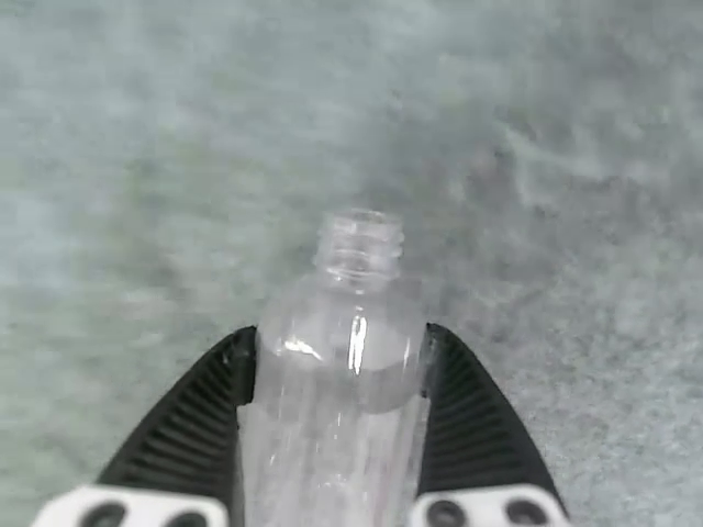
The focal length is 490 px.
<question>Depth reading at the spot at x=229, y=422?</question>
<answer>Its depth is about 9.6 cm.</answer>
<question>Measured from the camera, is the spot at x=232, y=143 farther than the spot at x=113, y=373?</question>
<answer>no</answer>
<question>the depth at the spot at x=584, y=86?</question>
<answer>12.7 cm from the camera.</answer>
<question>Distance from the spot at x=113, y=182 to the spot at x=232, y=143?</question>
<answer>I'd say 3.3 cm.</answer>
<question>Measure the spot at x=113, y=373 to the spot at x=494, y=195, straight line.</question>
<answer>Just about 12.3 cm.</answer>
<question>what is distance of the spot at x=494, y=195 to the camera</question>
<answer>Roughly 13.5 cm from the viewpoint.</answer>
